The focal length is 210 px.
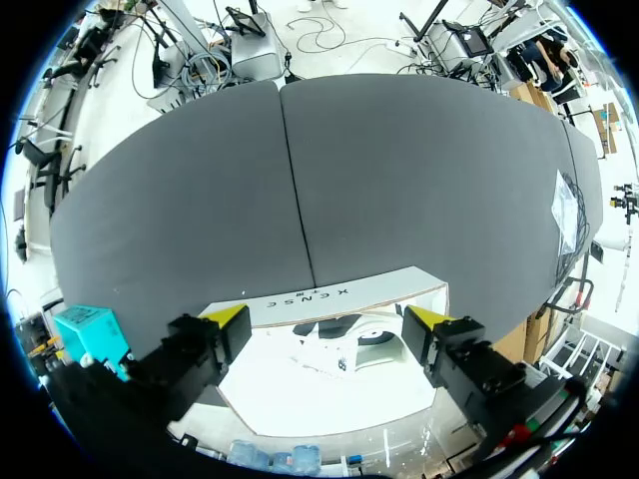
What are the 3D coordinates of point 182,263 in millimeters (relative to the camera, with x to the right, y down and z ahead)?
(-261, 53, 323)

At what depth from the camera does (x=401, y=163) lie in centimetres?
32.6

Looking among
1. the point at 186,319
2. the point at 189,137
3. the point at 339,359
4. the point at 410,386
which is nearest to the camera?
the point at 186,319

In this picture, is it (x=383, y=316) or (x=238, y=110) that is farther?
(x=238, y=110)

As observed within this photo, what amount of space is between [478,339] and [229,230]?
1.132ft

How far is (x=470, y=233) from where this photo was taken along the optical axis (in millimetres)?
347

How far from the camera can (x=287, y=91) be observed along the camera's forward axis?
0.304 meters

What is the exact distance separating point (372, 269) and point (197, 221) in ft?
1.027

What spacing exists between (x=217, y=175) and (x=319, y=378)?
1.179ft

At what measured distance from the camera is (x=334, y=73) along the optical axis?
1.008 metres

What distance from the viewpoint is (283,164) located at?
317mm

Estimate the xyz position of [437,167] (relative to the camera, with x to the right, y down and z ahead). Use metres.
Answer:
(0.209, -0.125, 0.330)

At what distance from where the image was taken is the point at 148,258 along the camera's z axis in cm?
31.8

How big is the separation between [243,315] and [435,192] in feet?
1.179

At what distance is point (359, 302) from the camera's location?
0.846 ft

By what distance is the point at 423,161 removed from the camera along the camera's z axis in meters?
0.328

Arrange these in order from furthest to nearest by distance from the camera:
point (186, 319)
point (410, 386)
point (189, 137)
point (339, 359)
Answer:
1. point (189, 137)
2. point (410, 386)
3. point (339, 359)
4. point (186, 319)

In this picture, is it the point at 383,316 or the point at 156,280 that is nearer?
the point at 383,316

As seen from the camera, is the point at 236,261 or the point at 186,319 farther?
the point at 236,261

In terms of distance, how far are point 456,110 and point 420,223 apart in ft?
0.882

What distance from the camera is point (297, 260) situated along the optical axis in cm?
33.3

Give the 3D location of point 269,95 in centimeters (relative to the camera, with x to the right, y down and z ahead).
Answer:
(-9.6, -24.7, 30.3)

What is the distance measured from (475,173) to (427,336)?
1.347 feet
